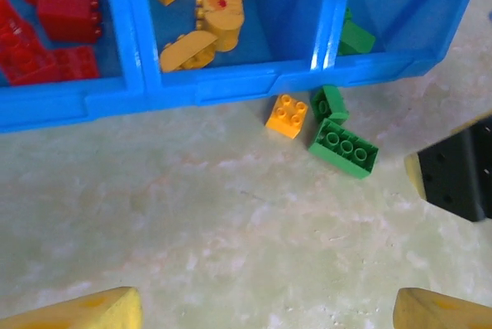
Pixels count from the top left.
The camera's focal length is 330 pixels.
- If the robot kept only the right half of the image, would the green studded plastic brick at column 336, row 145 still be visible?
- Yes.
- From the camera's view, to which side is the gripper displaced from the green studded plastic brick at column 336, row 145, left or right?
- Left.
